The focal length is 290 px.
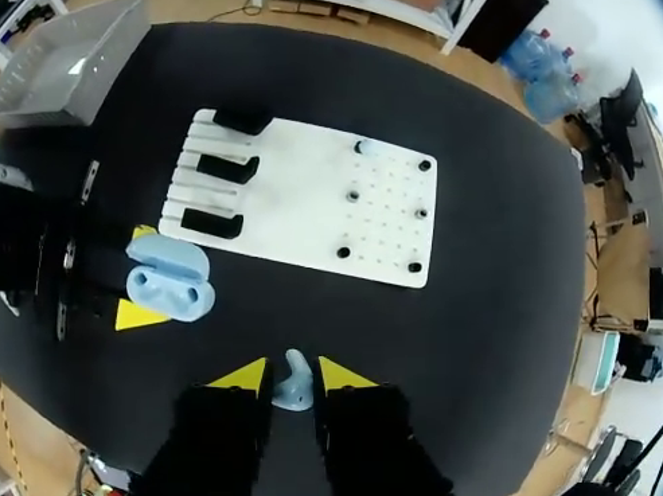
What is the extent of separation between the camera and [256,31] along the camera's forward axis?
1.064ft

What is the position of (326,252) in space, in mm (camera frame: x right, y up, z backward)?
(-5, -4, -289)

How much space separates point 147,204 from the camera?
0.890ft

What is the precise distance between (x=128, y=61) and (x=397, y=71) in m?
0.414

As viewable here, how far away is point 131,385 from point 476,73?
6.602ft

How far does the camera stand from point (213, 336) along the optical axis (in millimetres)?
266

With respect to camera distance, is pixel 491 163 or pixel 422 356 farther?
pixel 491 163

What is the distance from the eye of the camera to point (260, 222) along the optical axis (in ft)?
0.925

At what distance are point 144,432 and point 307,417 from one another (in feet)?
0.674

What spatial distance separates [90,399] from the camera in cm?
22.6

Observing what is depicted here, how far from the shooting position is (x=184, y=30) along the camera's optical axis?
0.310 metres

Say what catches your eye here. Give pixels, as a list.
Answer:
- small pale blue earbud (293, 386)

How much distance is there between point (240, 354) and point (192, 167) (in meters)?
0.208

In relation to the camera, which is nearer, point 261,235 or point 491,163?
point 261,235

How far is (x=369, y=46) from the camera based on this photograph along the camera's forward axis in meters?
0.345

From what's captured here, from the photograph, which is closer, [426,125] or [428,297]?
[428,297]

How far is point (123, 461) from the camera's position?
21.9 cm

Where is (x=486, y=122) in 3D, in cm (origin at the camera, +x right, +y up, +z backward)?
(23.7, 18.8, -35.5)
